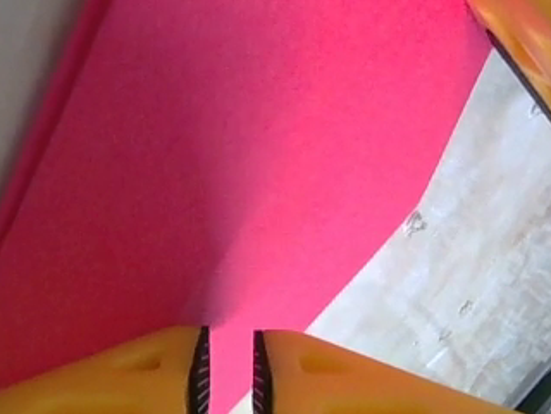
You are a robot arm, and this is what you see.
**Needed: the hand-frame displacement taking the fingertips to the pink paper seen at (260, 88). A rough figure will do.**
0.00 m to the right, 0.04 m up and 0.00 m forward, relative to the hand.

